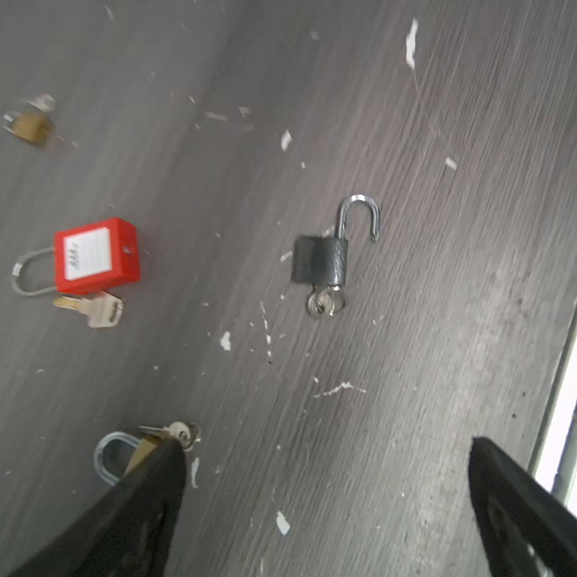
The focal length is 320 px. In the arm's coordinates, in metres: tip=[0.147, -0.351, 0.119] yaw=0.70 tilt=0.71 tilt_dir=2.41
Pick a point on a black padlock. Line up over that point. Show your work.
Black padlock: at (319, 253)
Where the gripper would land: (340, 407)
Gap right in the picture ≈ -0.012 m
Gap up in the picture ≈ 0.087 m
Picture right, in the arm's axes = (cos(yaw), sin(yaw)) = (cos(0.70), sin(0.70)) = (0.765, 0.644)
Picture up, in the arm's axes = (-sin(yaw), cos(yaw)) = (-0.644, 0.765)
Move = gap right · picture right + gap up · picture up = -0.012 · (0.765, 0.644) + 0.087 · (-0.644, 0.765) = (-0.065, 0.059) m
Goal = tip + move = (0.147, -0.351) + (-0.065, 0.059) = (0.082, -0.292) m
Length of the move = √((-0.065)² + 0.059²) = 0.088 m
Lined up already (within 0.02 m)? 0.088 ≥ 0.02, so no
